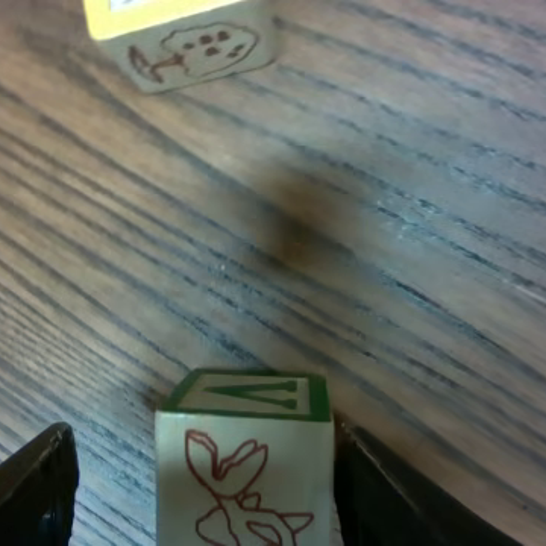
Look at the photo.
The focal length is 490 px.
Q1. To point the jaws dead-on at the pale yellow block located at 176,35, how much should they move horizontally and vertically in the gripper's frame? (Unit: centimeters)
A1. Left 0.5 centimeters; up 7.3 centimeters.

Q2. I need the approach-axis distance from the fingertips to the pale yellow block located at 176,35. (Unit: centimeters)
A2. 2.4 centimeters.

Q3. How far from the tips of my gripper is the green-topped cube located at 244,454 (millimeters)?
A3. 17 millimeters.

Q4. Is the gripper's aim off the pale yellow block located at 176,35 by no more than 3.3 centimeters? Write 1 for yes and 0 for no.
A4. 0

